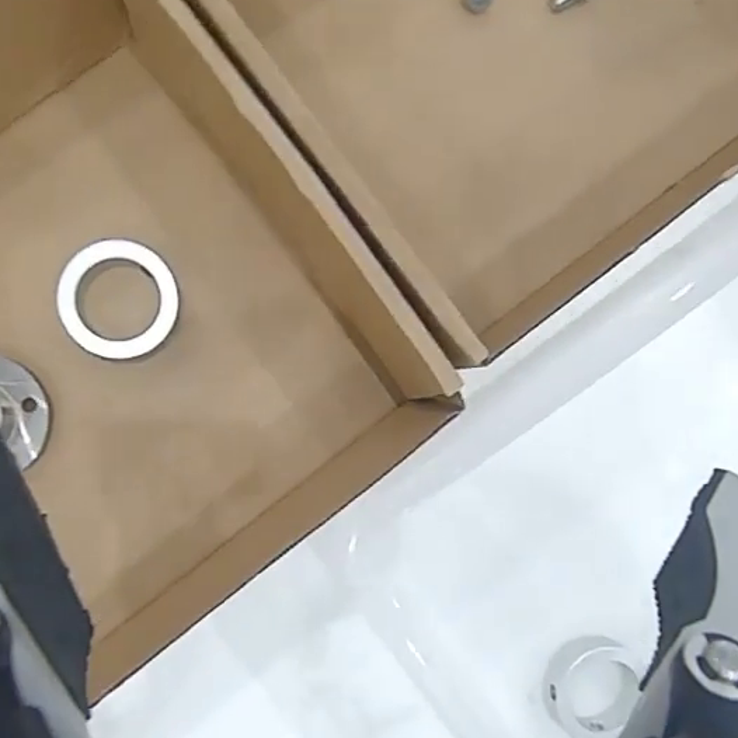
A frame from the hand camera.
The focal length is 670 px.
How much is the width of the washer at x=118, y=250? About 5.1 centimeters.
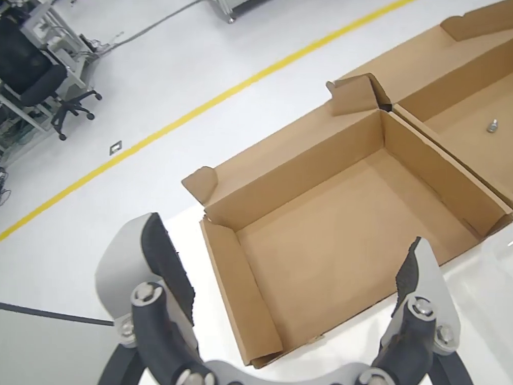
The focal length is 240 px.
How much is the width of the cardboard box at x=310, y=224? About 32.2 centimeters.
